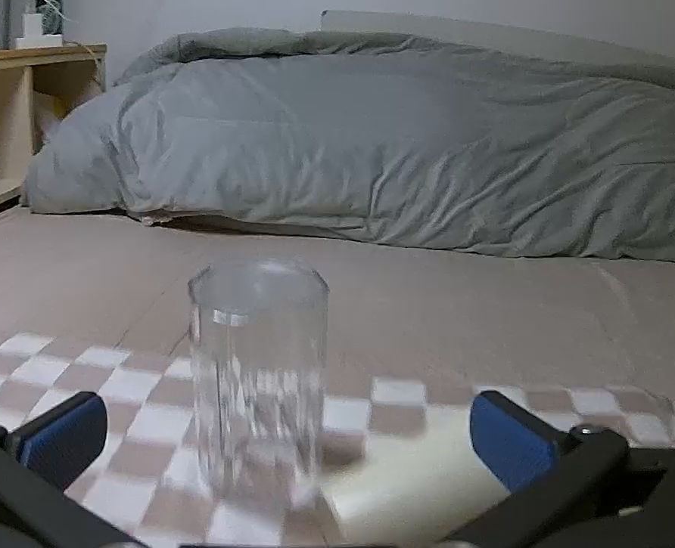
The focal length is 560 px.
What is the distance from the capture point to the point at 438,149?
0.978 meters

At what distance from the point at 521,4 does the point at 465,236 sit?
25.72 inches

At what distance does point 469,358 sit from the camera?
0.636 meters

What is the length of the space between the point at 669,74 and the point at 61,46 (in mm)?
1439

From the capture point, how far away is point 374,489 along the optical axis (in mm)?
253

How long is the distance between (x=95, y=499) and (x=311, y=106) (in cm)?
86.1

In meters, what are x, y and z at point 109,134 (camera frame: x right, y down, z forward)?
(-0.424, -0.261, 0.968)

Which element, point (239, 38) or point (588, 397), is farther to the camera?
point (239, 38)

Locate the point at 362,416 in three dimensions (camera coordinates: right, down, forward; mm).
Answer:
(18, 101, 391)

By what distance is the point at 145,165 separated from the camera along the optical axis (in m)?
0.963

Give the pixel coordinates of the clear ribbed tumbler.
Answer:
(258, 382)

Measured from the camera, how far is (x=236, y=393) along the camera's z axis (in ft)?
0.924

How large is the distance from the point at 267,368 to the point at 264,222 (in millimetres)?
713

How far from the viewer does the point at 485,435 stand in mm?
127

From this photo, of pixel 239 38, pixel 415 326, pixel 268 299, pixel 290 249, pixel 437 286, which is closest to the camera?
pixel 268 299

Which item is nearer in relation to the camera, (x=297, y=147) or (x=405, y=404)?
(x=405, y=404)

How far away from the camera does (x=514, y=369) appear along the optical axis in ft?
2.013

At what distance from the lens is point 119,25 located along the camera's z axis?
127.4cm
